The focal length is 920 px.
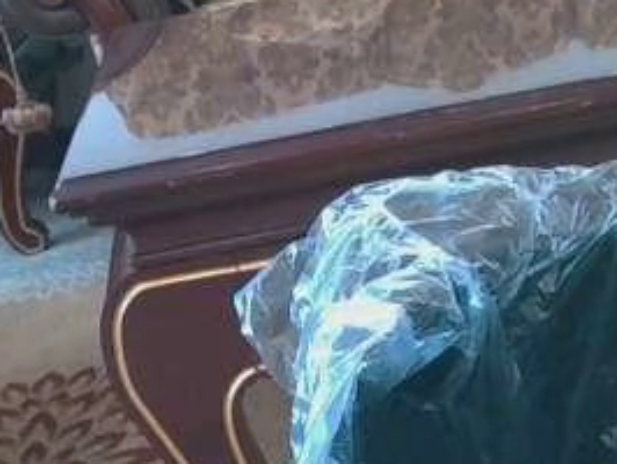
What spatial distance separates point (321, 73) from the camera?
0.854 metres

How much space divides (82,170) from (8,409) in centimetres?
80.2

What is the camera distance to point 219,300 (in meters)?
0.708

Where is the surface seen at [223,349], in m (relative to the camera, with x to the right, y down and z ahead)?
(-0.069, 0.094, 0.726)

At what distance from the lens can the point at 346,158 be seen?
2.182ft

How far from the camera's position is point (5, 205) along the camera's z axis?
6.250 feet

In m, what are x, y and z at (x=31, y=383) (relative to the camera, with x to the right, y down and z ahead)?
(-0.437, 0.240, 1.404)

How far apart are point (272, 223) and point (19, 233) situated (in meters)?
1.382

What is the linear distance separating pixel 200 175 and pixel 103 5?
116.1 cm

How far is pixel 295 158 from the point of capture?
65.4 cm

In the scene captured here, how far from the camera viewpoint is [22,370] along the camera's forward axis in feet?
4.755

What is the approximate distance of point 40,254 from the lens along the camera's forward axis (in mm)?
1934

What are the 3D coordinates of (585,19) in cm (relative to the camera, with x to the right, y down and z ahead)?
(26.0, -19.9, 88.4)

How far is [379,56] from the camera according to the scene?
34.62 inches

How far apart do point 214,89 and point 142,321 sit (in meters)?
0.250

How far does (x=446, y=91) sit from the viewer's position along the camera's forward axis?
0.719 metres

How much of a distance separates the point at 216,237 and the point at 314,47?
350 millimetres
